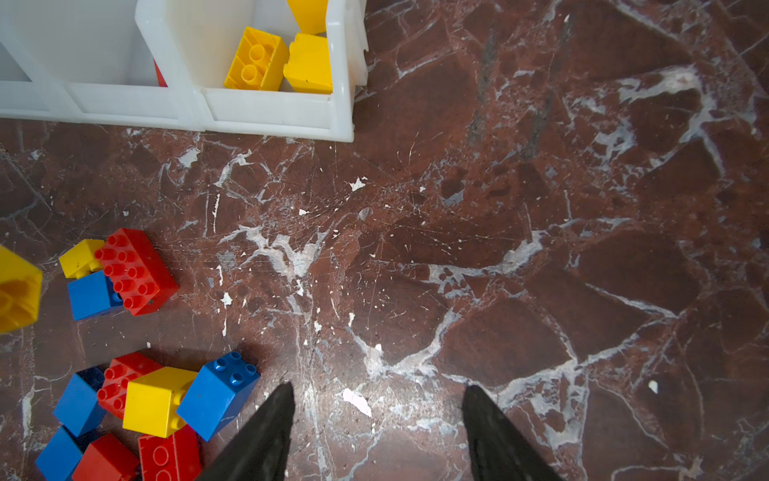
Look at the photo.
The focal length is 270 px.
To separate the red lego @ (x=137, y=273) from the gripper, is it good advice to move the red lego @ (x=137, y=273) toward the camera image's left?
Yes
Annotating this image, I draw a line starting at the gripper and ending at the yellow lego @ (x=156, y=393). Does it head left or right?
Left
